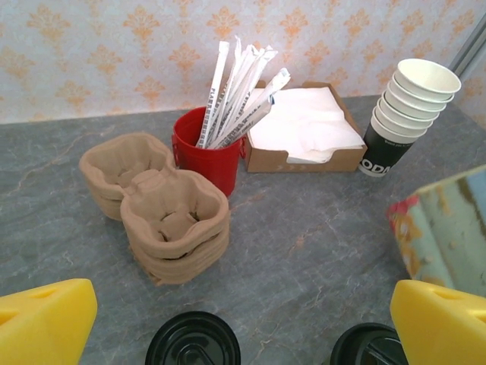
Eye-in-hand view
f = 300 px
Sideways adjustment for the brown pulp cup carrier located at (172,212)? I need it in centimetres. Looks like 8.8 centimetres left.
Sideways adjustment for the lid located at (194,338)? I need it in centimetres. Looks like 4.9 centimetres left.
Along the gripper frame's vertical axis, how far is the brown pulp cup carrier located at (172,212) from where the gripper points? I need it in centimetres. Go 12.3 centimetres down.
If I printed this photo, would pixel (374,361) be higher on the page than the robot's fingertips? No.
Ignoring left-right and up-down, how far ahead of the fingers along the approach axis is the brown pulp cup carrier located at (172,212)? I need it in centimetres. That'd be 24.8 centimetres.
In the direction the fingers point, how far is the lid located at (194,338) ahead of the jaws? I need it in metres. That'd be 0.136 metres.
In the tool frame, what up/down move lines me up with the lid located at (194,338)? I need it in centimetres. The gripper should go 20.4 centimetres down.
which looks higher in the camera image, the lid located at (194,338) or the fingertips The fingertips are higher in the camera image.
